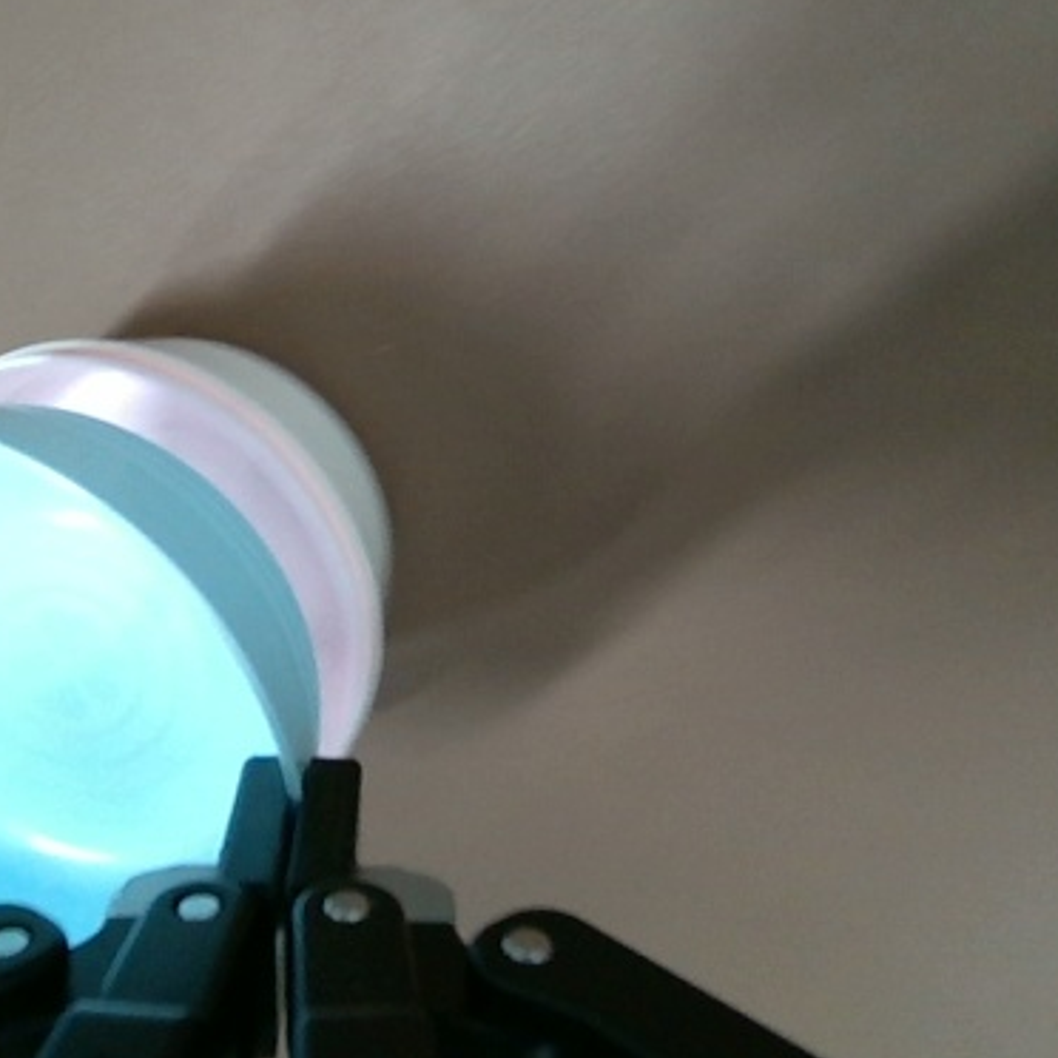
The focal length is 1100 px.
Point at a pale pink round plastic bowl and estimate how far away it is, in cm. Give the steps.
Pixel: (211, 405)
Opposite edges: (57, 341), (383, 630)
Apparent size = sqrt((383 - 57)^2 + (630 - 341)^2) = 436 px
Real size: about 9.4 cm
Distance from the camera = focal length * real size / apparent size = 1100 * 9.4 / 436 = 23.7 cm
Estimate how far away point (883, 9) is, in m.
0.205
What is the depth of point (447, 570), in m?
0.269
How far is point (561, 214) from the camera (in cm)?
23.5
